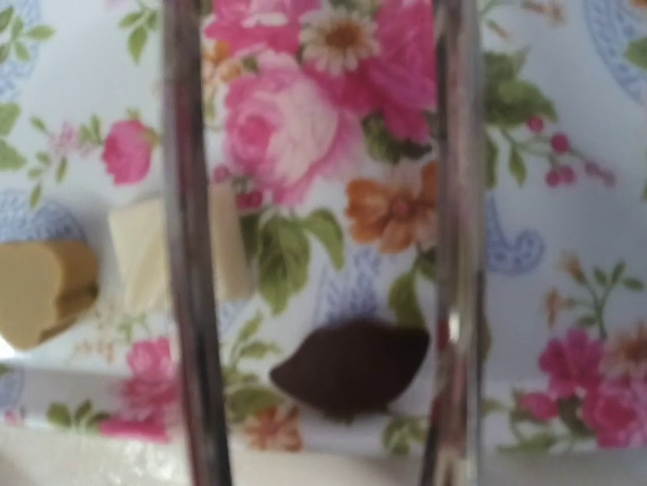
> Estimate the physical length of the chocolate at <354, 367> from the picture. Round it.
3 cm.
> need width of the chocolate at <354, 367>
Round it.
2 cm.
> Depth of the floral tray from the viewer? Round it.
11 cm.
> Quick one: depth of the chocolate at <354, 367>? Round it.
10 cm.
